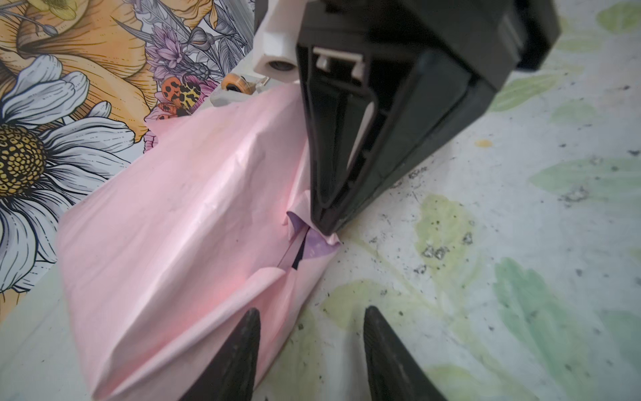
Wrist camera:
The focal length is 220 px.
The small grey tape dispenser @ (236, 88) and pixel (496, 133): distance? Give it in cm. Tell me briefly.
It comes to 29.3 centimetres.

Pixel (315, 206) and pixel (93, 340): distance? Give it in cm. Tell me briefly.
It comes to 9.4 centimetres.

Pixel (176, 169) and pixel (546, 19): distance? Give it in cm. Tell me briefly.
It comes to 16.9 centimetres.

Pixel (221, 16) and pixel (400, 75): distance? Give it in cm. Tell me briefly.
It comes to 72.2 centimetres.

Give me the depth of pixel (93, 340). Give it in cm. Tell me briefly.
7.8 centimetres, roughly.

At what distance from the camera does the small grey tape dispenser @ (236, 88) appear? Give it in cm. Tell me briefly.
30.8 centimetres from the camera.

